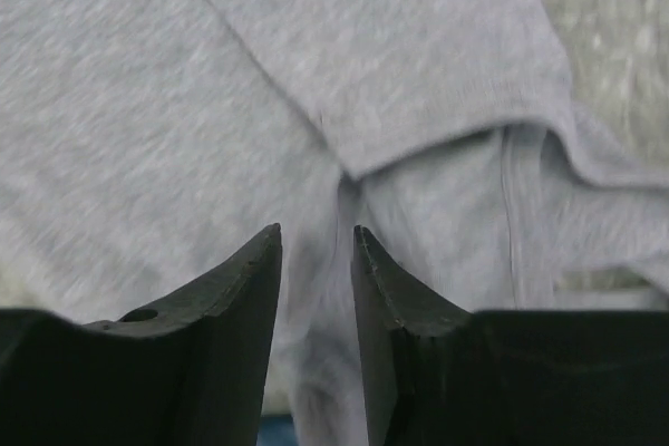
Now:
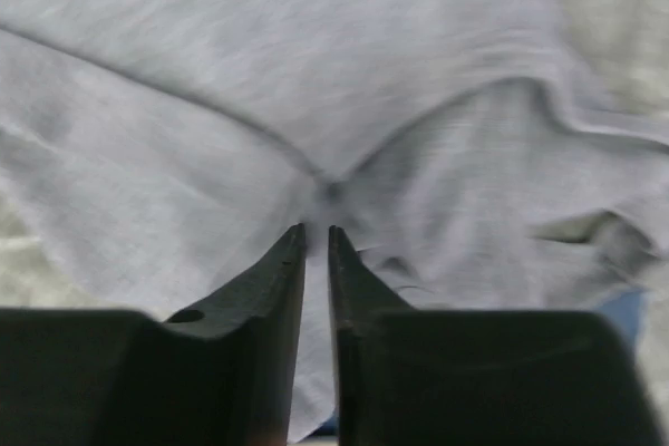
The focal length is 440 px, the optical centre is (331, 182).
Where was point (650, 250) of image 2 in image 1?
out of view
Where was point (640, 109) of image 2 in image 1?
out of view
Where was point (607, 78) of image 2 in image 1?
out of view
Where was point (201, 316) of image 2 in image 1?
on the gripper
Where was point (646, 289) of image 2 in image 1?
out of view
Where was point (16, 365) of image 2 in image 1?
on the gripper
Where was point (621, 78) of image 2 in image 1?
out of view
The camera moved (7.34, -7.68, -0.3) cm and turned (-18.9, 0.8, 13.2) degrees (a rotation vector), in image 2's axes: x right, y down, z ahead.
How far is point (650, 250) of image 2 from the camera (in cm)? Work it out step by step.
Match in image 1: out of view, so can't triangulate
Estimated depth ~ 20.3 cm
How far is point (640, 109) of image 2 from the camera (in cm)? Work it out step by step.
Match in image 1: out of view, so can't triangulate
Estimated depth ~ 17.7 cm
